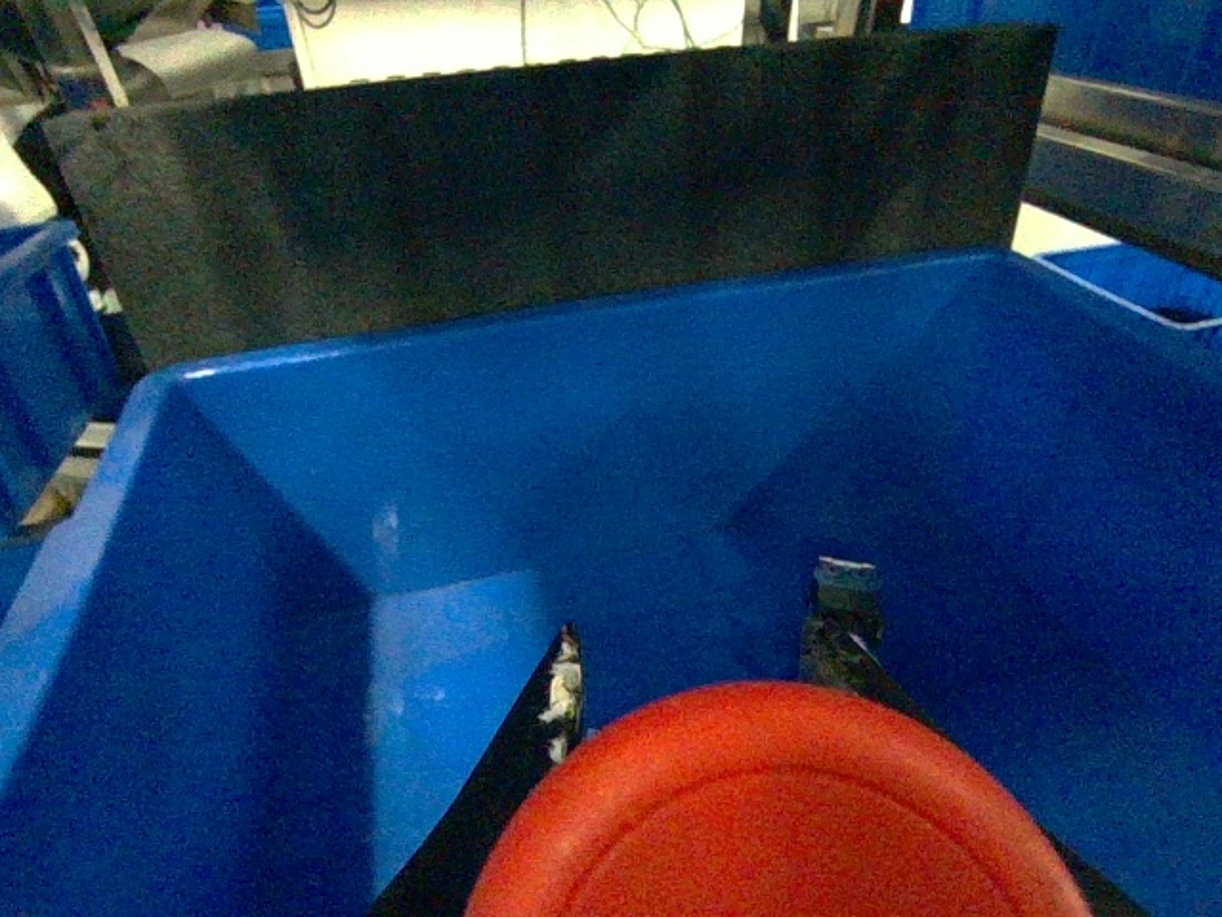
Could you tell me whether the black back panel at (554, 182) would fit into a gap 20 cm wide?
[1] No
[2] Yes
2
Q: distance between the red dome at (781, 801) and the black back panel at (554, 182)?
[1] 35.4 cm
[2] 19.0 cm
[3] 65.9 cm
1
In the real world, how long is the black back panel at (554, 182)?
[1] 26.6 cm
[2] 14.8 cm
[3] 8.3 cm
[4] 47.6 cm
4
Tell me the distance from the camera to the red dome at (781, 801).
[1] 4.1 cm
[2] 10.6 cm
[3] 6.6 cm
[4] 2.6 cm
3
